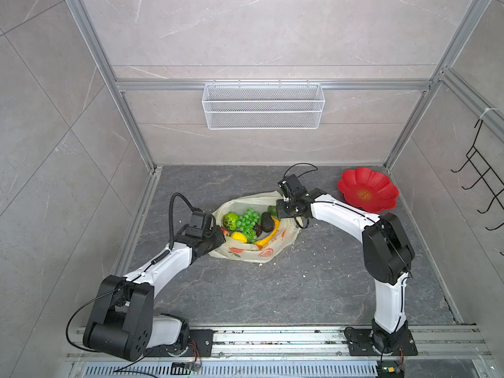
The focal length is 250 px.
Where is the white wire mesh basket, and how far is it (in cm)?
(221, 110), 95.5 cm
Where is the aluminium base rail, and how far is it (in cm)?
(204, 352), 72.9 cm
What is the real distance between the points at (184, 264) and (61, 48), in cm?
70.0
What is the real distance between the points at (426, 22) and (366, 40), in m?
0.184
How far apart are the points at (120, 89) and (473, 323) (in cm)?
146.1
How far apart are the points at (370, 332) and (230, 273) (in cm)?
48.2
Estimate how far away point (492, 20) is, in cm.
73.8
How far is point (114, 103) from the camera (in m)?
0.966
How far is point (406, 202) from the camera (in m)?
1.150
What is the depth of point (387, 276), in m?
0.519
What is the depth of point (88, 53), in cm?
82.1
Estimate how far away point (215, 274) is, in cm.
88.9
